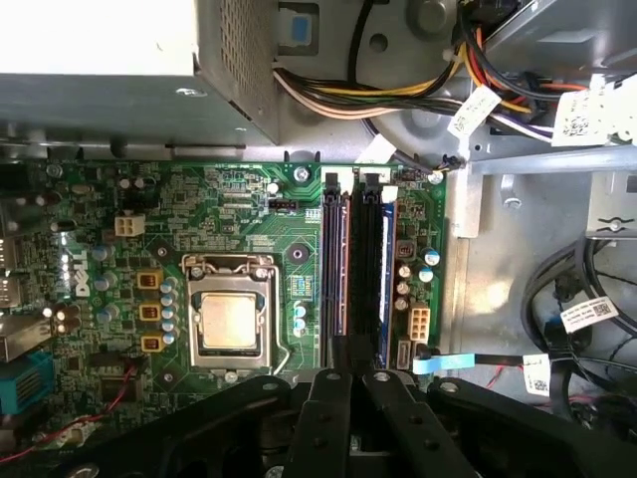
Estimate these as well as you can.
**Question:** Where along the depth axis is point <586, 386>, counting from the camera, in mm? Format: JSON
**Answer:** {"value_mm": 234}

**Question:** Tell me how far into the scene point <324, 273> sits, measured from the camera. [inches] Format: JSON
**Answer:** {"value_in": 8.5}

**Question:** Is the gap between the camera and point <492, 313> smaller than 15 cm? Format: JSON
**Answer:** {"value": false}

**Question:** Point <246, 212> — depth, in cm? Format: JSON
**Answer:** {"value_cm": 21.4}

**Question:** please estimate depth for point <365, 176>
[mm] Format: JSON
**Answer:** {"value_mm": 198}

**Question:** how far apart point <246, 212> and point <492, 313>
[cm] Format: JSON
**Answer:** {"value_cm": 16.2}

